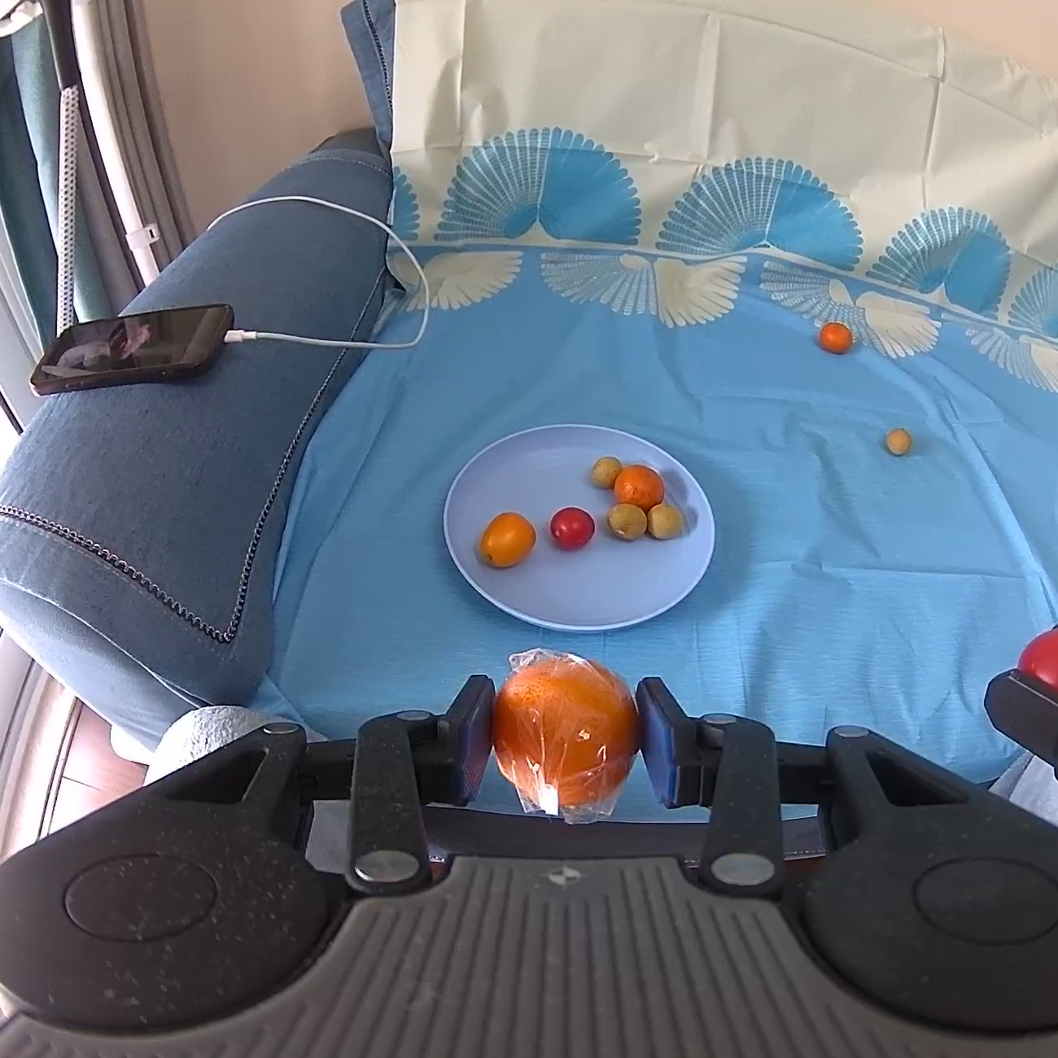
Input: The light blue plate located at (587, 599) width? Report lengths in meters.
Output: 0.200 m
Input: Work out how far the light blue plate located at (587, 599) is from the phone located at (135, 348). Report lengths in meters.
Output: 0.374 m
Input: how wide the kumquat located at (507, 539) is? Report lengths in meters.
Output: 0.035 m
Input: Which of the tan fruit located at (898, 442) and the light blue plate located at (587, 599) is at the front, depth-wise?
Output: the light blue plate
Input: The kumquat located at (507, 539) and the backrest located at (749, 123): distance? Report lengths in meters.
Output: 0.622 m
